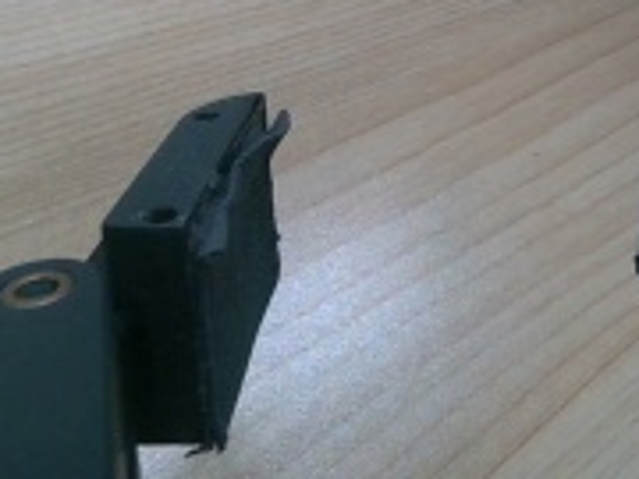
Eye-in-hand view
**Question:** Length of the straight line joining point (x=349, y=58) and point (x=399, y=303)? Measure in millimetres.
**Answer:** Roughly 68 millimetres in a straight line.

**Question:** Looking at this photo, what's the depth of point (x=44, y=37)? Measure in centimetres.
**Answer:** Approximately 18.2 centimetres.

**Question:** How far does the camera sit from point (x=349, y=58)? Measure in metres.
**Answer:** 0.192 metres.

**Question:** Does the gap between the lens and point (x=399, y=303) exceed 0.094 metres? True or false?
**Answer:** True.

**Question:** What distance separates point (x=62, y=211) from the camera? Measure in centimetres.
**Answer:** It's roughly 16.1 centimetres from the lens.

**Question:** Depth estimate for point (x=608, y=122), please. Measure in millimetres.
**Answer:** It's roughly 193 millimetres from the lens.

